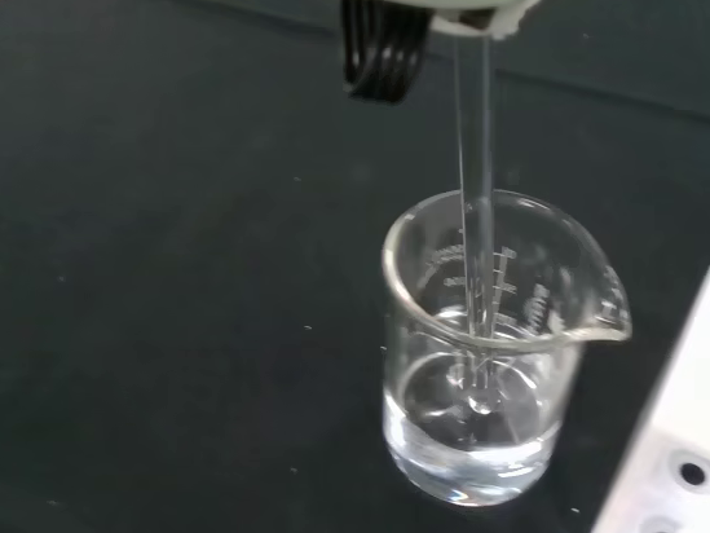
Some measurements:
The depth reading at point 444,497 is 29.2 centimetres.
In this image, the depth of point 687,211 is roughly 39.8 centimetres.
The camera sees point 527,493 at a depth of 29.5 centimetres.
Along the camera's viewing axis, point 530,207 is 26.6 centimetres out.
